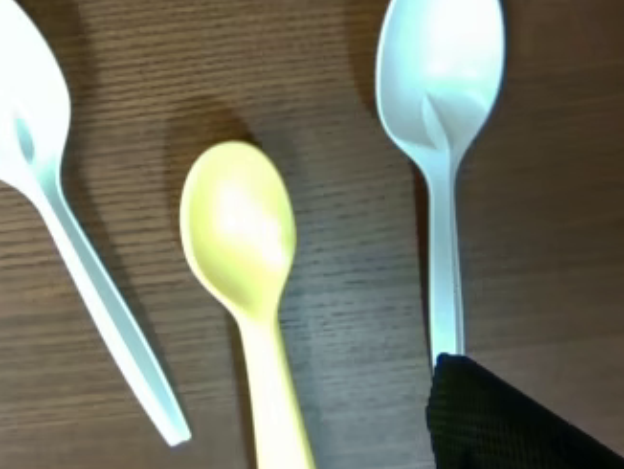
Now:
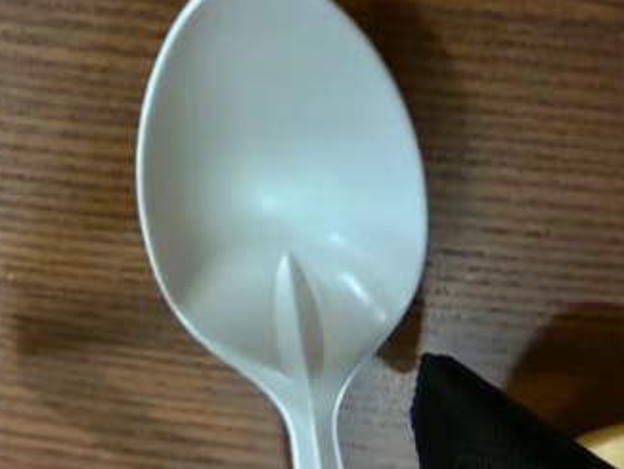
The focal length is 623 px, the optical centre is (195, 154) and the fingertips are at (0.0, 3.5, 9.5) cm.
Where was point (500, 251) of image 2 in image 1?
[126, 79]
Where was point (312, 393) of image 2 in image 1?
[33, 169]
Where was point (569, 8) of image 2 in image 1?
out of view
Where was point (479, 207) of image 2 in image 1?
[104, 56]
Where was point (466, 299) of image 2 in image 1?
[121, 111]
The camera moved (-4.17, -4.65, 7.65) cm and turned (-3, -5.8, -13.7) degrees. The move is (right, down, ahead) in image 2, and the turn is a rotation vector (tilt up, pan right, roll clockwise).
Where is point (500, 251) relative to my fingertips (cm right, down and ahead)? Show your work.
Match in image 1: (126, 79)
Lens distortion: small
Without the rotation = (126, 79) rotated by (3, 5.8, 13.7) degrees = (212, 40)
Parallax in x = 212 - 500 = -288 px
Pixels from centre = 212 - 195 = 17 px
Depth = (focal length · move right - pixels from centre · move ahead) / parallax = (623 · (-4.17) - 17 · 7.65) / (-288) = (-2597.91 - 130.05) / (-288) = -2727.96 / (-288) = 9.5 cm
Right of the camera = (x - centre x) · depth / focal length = (500 - 195) · 9.5 / 623 = 4.7 cm
Down from the camera = (y - centre y) · depth / focal length = (251 - 154) · 9.5 / 623 = 1.5 cm
Offset = (right, down, depth) - fingertips = (4.7, 1.5, 9.5) - (0.0, 3.5, 9.5) = (4.7, -2.0, 0.0) cm
Would the fingertips close on that exact spot? no
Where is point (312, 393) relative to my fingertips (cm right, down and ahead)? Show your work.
Match in image 1: (33, 169)
Lens distortion: small
Without the rotation = (33, 169) rotated by (3, 5.8, 13.7) degrees = (103, 106)
Parallax in y = 106 - 393 = -287 px
Pixels from centre = 106 - 154 = -48 px
Depth = (focal length · move down - pixels from centre · move ahead) / parallax = (623 · (-4.65) - (-48) · 7.65) / (-287) = (-2896.95 - (-367.2)) / (-287) = -2529.75 / (-287) = 8.8 cm
Right of the camera = (x - centre x) · depth / focal length = (312 - 195) · 8.8 / 623 = 1.7 cm
Down from the camera = (y - centre y) · depth / focal length = (393 - 154) · 8.8 / 623 = 3.4 cm
Offset = (right, down, depth) - fingertips = (1.7, 3.4, 8.8) - (0.0, 3.5, 9.5) = (1.7, -0.1, -0.7) cm
Would the fingertips close on that exact spot? yes
